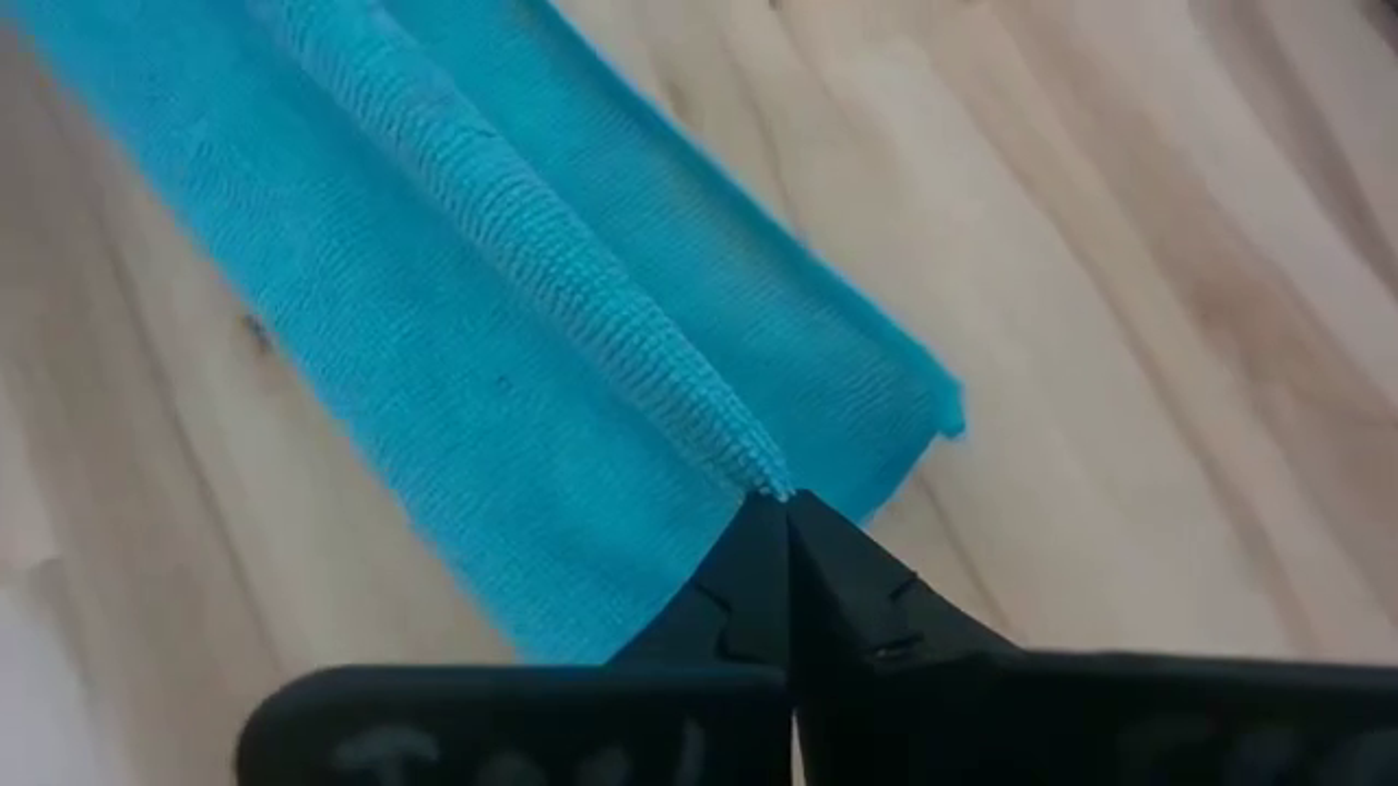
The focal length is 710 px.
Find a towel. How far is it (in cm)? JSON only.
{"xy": [405, 127], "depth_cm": 15.4}
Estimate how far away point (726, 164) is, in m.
0.18
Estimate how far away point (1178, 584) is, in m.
0.16
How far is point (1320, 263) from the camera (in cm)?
17.5
